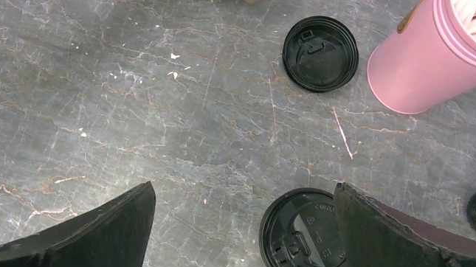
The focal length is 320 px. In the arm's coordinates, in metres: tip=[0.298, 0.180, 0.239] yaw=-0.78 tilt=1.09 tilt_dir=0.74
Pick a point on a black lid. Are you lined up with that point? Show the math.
Black lid: at (321, 56)
Where the gripper would land, going straight down: (227, 206)
Offset right in the picture ≈ 0.113 m
Offset up in the picture ≈ 0.183 m
Picture right, in the arm's axes = (cos(yaw), sin(yaw)) = (cos(-0.78), sin(-0.78)) = (0.711, -0.703)
Picture up, in the arm's axes = (-sin(yaw), cos(yaw)) = (0.703, 0.711)
Move = offset right · picture right + offset up · picture up = 0.113 · (0.711, -0.703) + 0.183 · (0.703, 0.711) = (0.209, 0.051) m
New position = tip + move = (0.298, 0.180) + (0.209, 0.051) = (0.507, 0.231) m
Distance to move = √(0.209² + 0.051²) = 0.215 m
Lined up (within 0.02 m)? 0.215 ≥ 0.02, so no
